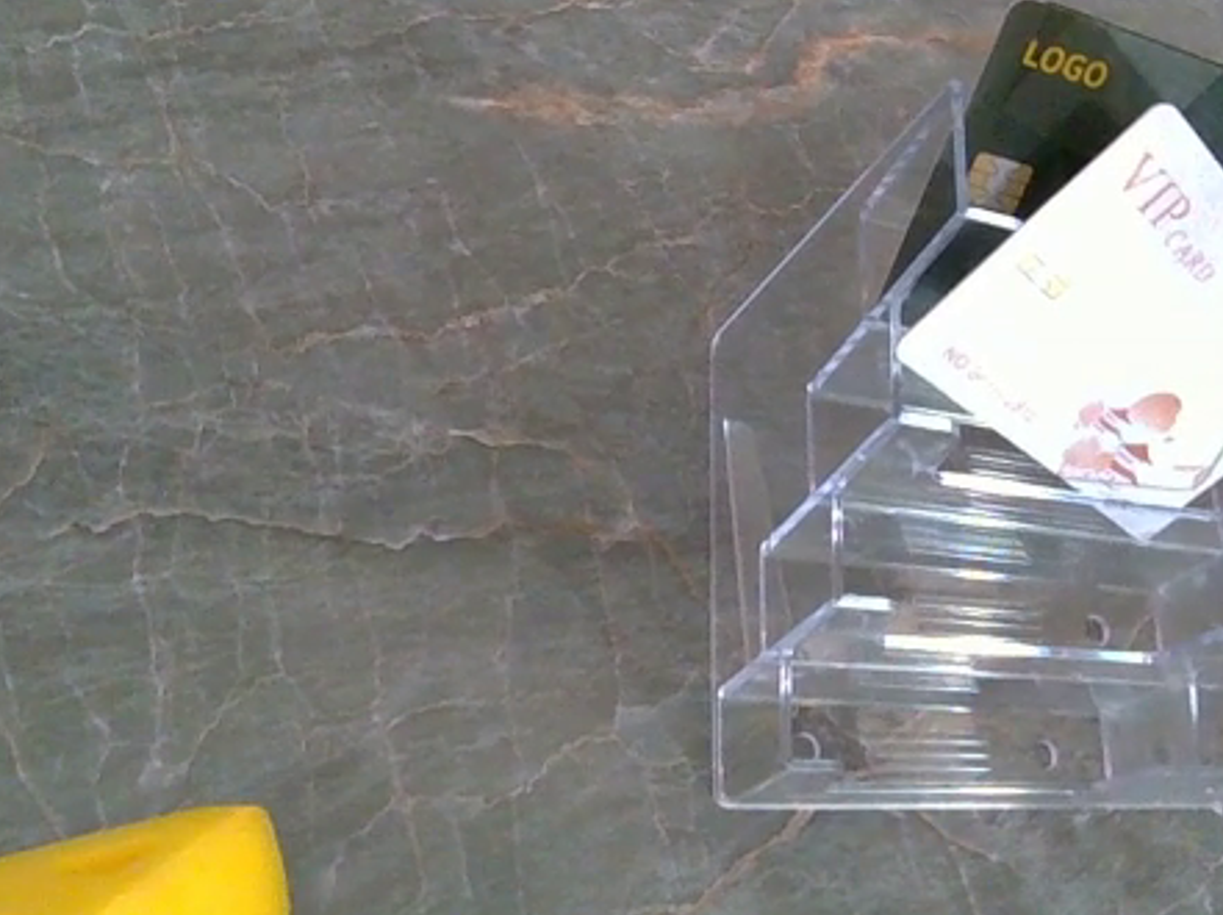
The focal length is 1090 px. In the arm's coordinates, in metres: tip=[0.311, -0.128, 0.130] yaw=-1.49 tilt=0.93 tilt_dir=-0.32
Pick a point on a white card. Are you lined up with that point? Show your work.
White card: pixel (1138, 339)
Spot straight below the gripper: (470, 877)
Offset right in the image ≈ 0.085 m
Offset up in the image ≈ 0.084 m
Image right, in the arm's axes = (cos(yaw), sin(yaw)) = (cos(-1.49), sin(-1.49)) = (0.081, -0.997)
Image up, in the arm's axes = (-sin(yaw), cos(yaw)) = (0.997, 0.081)
Move = offset right · image right + offset up · image up = 0.085 · (0.081, -0.997) + 0.084 · (0.997, 0.081) = (0.091, -0.078) m
New position = tip + move = (0.311, -0.128) + (0.091, -0.078) = (0.402, -0.206) m
Length of the move = √(0.091² + (-0.078)²) = 0.120 m
Lined up (within 0.02 m)? 0.120 ≥ 0.02, so no
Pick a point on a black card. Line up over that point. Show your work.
Black card: pixel (1057, 92)
Spot straight below the gripper: (470, 877)
Offset right in the image ≈ 0.057 m
Offset up in the image ≈ 0.113 m
Image right, in the arm's axes = (cos(yaw), sin(yaw)) = (cos(-1.49), sin(-1.49)) = (0.081, -0.997)
Image up, in the arm's axes = (-sin(yaw), cos(yaw)) = (0.997, 0.081)
Move = offset right · image right + offset up · image up = 0.057 · (0.081, -0.997) + 0.113 · (0.997, 0.081) = (0.117, -0.048) m
New position = tip + move = (0.311, -0.128) + (0.117, -0.048) = (0.428, -0.176) m
Length of the move = √(0.117² + (-0.048)²) = 0.126 m
Lined up before moving (within 0.02 m)? 0.126 ≥ 0.02, so no
